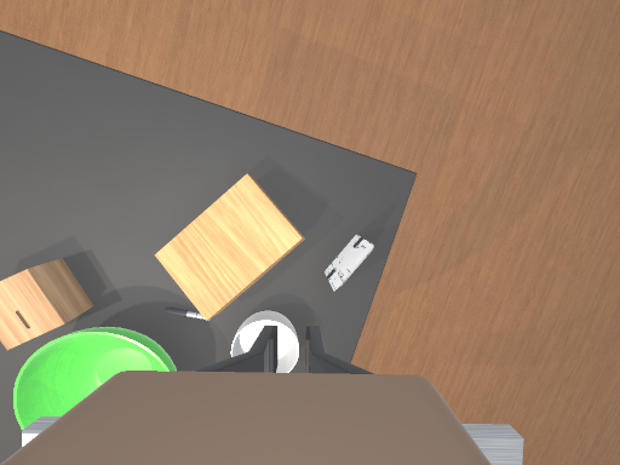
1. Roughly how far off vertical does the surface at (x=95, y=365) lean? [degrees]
83 deg
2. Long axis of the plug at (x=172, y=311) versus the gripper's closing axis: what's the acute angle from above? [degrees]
13 deg
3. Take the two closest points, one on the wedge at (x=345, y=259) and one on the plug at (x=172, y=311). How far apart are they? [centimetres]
15.4 centimeters
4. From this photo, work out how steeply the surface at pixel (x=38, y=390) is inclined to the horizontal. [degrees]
66 deg
